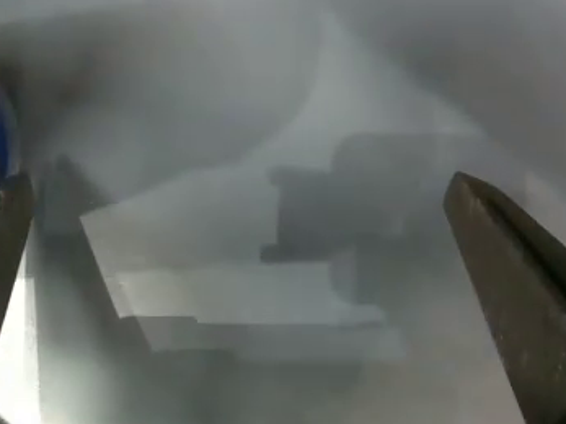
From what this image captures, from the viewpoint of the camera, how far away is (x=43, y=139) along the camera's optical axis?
13.3 cm

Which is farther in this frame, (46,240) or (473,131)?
(473,131)

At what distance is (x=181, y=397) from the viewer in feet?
0.425

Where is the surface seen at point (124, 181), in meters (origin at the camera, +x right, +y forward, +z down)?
(-0.041, 0.135, -0.008)

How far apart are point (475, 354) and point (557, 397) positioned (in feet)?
0.183

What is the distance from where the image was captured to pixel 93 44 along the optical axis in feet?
0.460

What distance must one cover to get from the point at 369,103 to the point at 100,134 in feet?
0.241

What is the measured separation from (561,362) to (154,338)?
8.5 centimetres

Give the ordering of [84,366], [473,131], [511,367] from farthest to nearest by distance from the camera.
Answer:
1. [473,131]
2. [84,366]
3. [511,367]

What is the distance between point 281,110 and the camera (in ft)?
0.482

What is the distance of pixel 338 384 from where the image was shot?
13.7 cm

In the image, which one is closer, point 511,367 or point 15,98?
point 511,367

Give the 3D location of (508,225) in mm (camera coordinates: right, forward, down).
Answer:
(42, 109, 3)

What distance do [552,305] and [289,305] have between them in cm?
6.2

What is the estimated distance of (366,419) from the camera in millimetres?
137

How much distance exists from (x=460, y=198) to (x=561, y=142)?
5.4 centimetres

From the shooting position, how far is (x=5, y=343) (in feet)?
0.410

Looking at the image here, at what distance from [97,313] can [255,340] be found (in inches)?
1.58

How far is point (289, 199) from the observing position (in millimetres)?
143

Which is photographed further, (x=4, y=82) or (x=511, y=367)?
(x=4, y=82)

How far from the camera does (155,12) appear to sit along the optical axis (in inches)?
5.73

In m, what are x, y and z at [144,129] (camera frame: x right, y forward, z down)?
(-0.037, 0.139, -0.022)

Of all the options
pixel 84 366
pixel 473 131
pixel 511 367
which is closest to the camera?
pixel 511 367
